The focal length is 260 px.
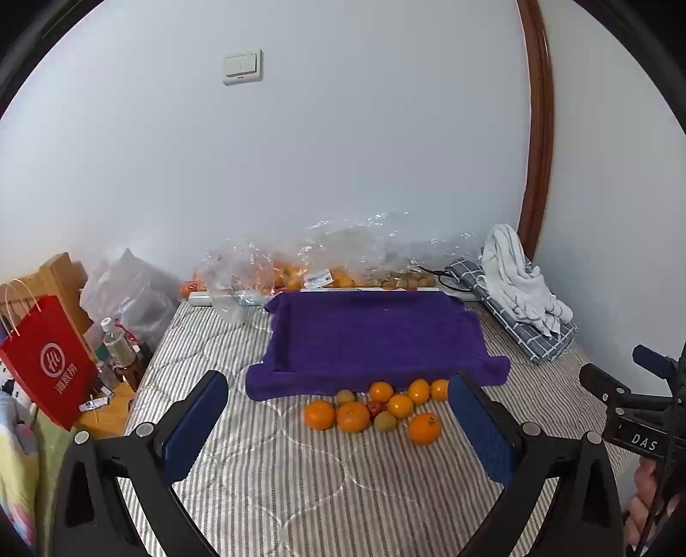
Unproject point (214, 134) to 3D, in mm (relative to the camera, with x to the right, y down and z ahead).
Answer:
(-276, -359, 455)

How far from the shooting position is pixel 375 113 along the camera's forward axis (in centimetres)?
47.9

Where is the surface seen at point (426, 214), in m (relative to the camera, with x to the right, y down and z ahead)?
(0.224, -0.208, 0.622)

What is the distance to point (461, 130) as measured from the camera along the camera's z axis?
50.8 cm

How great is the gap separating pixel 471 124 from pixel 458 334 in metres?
0.523

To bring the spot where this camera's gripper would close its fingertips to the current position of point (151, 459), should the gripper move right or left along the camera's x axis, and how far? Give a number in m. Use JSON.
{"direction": "left", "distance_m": 0.054}

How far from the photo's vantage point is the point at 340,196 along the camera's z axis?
574mm

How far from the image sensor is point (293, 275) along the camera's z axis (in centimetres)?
56.4

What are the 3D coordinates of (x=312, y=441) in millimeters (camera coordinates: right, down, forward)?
(-32, 179, 290)

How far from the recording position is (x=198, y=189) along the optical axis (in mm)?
514

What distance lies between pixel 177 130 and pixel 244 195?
24.1 centimetres

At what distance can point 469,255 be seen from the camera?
572mm

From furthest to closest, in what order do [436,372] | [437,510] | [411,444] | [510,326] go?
[510,326] → [436,372] → [411,444] → [437,510]

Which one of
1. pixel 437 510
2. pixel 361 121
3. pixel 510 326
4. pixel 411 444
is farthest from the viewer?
pixel 361 121

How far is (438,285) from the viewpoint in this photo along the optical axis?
1.909ft

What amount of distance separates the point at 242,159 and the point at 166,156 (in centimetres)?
19.6

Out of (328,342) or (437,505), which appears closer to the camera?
(437,505)

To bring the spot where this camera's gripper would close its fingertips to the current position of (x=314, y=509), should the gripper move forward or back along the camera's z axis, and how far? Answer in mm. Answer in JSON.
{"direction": "forward", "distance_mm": 83}

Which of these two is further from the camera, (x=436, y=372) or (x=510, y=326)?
(x=510, y=326)

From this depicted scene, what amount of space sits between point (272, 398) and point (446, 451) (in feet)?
0.808

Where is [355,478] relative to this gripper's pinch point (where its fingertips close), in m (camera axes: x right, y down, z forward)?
(0.020, 0.172, 0.117)

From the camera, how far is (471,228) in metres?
0.654

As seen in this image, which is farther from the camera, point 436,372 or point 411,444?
point 436,372

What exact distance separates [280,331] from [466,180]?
58.3 cm

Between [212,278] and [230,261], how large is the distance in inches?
2.14

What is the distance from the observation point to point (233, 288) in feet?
1.664

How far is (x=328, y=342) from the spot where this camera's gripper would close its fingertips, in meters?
0.311
